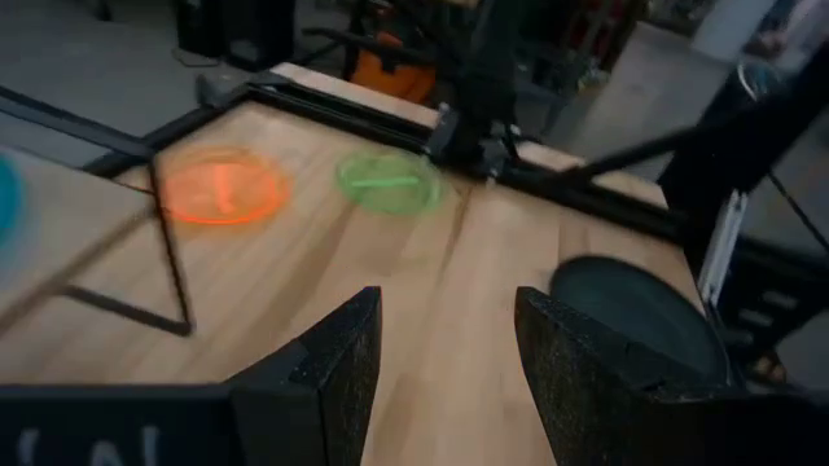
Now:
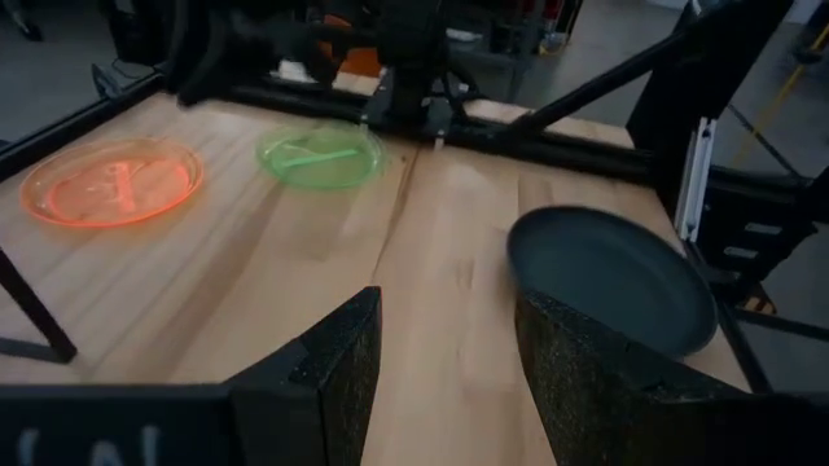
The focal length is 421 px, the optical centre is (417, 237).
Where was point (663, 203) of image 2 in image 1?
[689, 264]
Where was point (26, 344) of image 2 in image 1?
[154, 316]
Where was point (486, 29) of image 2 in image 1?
[531, 61]
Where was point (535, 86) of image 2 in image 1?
[570, 119]
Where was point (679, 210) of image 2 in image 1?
[703, 272]
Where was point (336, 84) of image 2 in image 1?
[399, 112]
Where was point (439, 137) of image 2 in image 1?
[491, 176]
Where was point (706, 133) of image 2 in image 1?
[737, 205]
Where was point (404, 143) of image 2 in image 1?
[460, 177]
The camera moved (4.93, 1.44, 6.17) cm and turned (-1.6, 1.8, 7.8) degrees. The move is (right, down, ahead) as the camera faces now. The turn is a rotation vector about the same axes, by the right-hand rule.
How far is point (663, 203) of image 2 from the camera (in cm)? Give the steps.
Match in image 1: (689, 264)
Lens distortion: small
Without the rotation = (689, 264) rotated by (1.6, -1.8, -7.8) degrees = (671, 216)
Parallax in y = 216 - 203 = 13 px
Pixels from centre = 216 - 237 = -21 px
Depth = (focal length · move down - pixels from centre · move ahead) / parallax = (421 · 1.44 - (-21) · 6.17) / 13 = (606.24 - (-129.57)) / 13 = 735.81 / 13 = 56.6 cm
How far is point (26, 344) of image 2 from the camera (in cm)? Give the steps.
Match in image 1: (154, 316)
Lens distortion: small
Without the rotation = (154, 316) rotated by (1.6, -1.8, -7.8) degrees = (150, 342)
Parallax in x = 150 - 26 = 124 px
Pixels from centre = 150 - 417 = -267 px
Depth = (focal length · move right - pixels from centre · move ahead) / parallax = (421 · 4.93 - (-267) · 6.17) / 124 = (2075.53 - (-1647.39)) / 124 = 3722.92 / 124 = 30.0 cm
